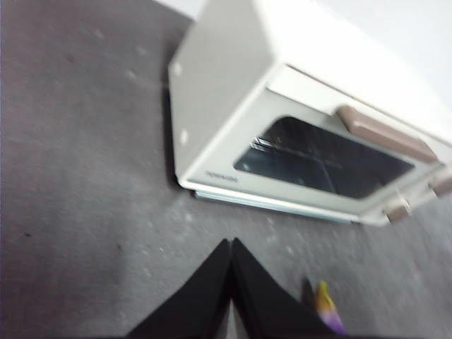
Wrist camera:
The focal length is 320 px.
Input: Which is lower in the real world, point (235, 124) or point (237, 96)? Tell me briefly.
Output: The one that's lower is point (235, 124).
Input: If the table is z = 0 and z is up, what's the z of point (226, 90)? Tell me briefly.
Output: Point (226, 90) is 14.1 centimetres above the table.
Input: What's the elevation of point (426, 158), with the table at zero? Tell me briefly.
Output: Measured up from the table, point (426, 158) is at 19.3 centimetres.
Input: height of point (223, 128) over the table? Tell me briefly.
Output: Relative to the table, the height of point (223, 128) is 12.2 centimetres.
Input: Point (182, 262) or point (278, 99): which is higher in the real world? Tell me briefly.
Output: The one that's higher is point (278, 99).
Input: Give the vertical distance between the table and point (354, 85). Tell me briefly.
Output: Measured up from the table, point (354, 85) is at 21.0 centimetres.
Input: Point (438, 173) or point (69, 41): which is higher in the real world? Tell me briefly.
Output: Of point (438, 173) and point (69, 41), point (438, 173) is higher.
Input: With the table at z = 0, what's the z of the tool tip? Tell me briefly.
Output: The fingertips are 19.1 centimetres off the table.
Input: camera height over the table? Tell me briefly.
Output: The lens's height over the table is 28.4 centimetres.
